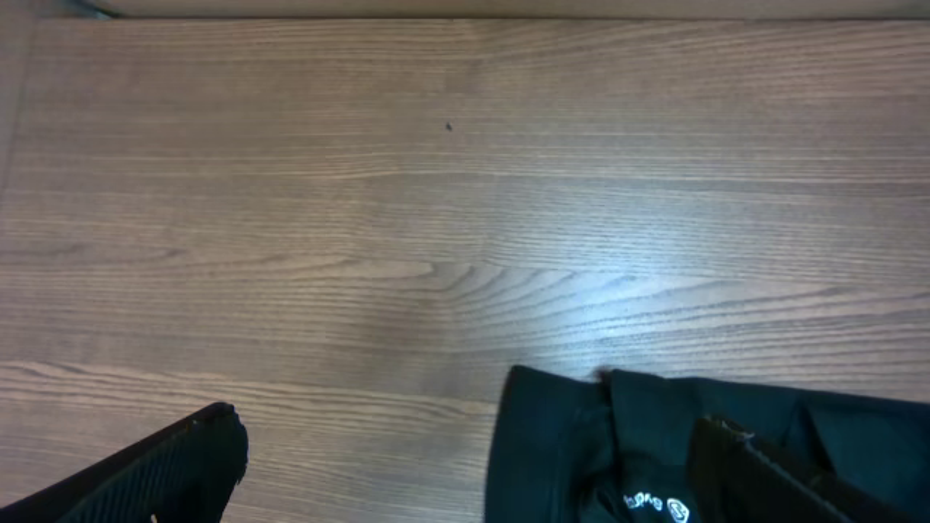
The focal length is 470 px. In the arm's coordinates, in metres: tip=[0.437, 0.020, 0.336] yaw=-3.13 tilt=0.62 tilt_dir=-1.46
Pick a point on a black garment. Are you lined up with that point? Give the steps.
Black garment: at (589, 449)
Going straight down, the gripper lands at: (490, 358)
Gap right in the image ≈ 0.085 m
Gap up in the image ≈ -0.075 m
Image right, in the arm's axes = (cos(yaw), sin(yaw)) = (cos(-3.13), sin(-3.13)) = (-1.000, -0.012)
Image up, in the arm's axes = (-sin(yaw), cos(yaw)) = (0.012, -1.000)
Move = gap right × image right + gap up × image up = 0.085 × (-1.000, -0.012) + (-0.075) × (0.012, -1.000) = (-0.086, 0.074) m
Goal = tip + move = (0.437, 0.020) + (-0.086, 0.074) = (0.351, 0.094) m
Distance to move = √((-0.086)² + 0.074²) = 0.113 m
Lined up (within 0.02 m)? 0.113 ≥ 0.02, so no
